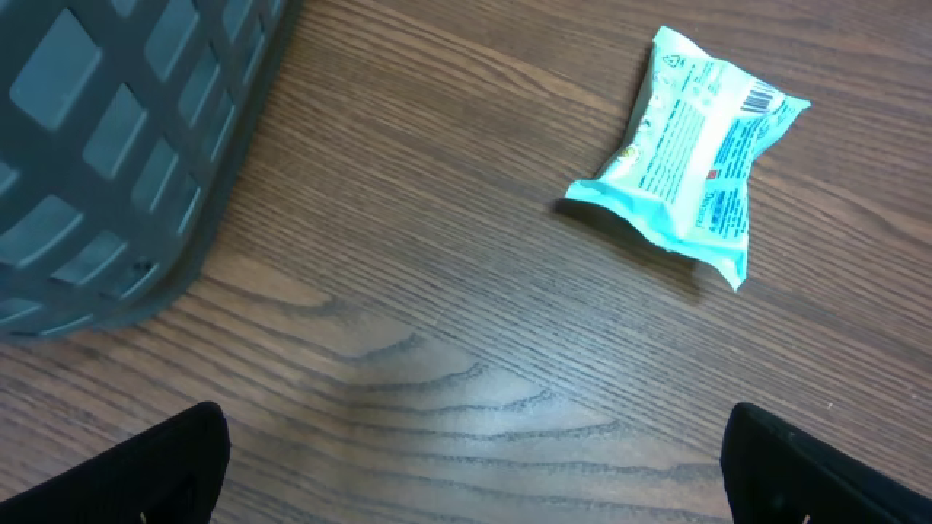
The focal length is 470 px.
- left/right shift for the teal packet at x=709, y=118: 12 cm right.
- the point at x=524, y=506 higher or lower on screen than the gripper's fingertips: Lower.
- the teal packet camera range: 23 cm.
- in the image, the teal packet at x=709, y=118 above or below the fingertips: Above.
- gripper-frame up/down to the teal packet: 3 cm up.
